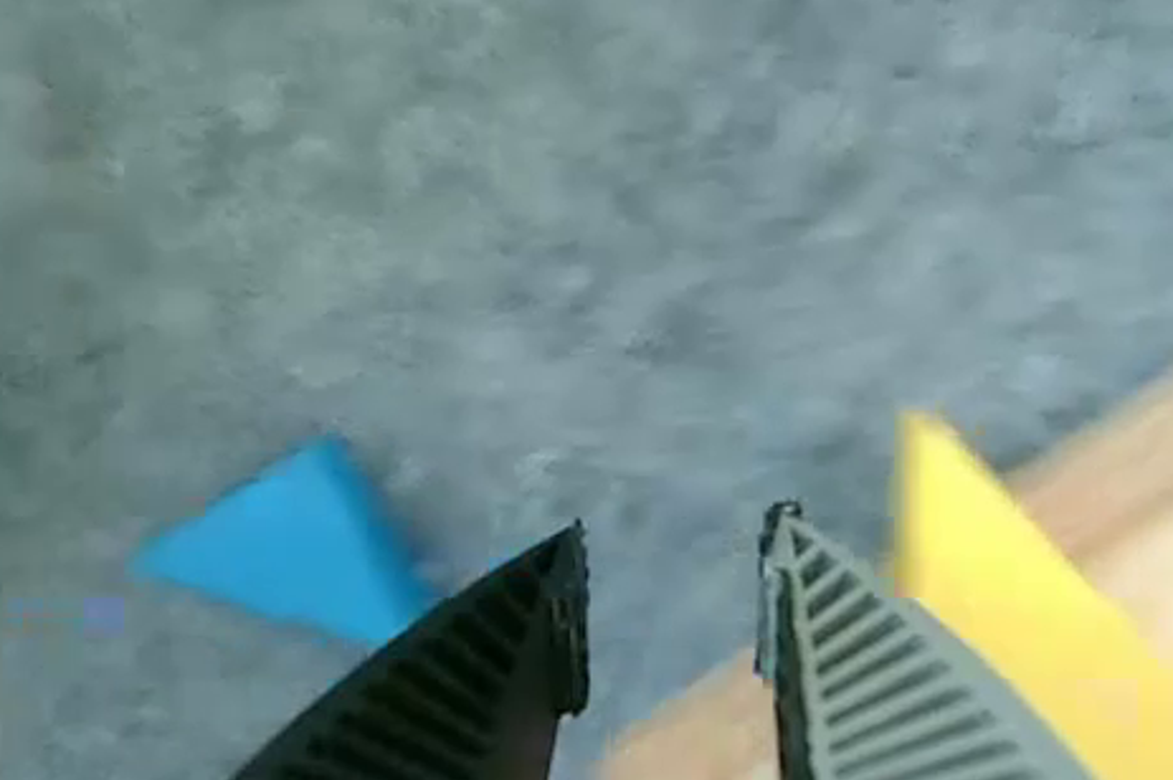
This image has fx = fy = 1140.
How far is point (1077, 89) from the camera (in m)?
0.133
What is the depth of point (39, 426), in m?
0.170
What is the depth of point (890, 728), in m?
0.093
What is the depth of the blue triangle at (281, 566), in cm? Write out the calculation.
Physical size ≈ 2.3 cm
Opposite edges: (234, 490), (323, 632)
Apparent size = √((323 − 234)² + (632 − 490)²) = 168 px
Distance from the camera = focal length × physical size ÷ apparent size = 1140 × 2.3 ÷ 168 = 15.6 cm
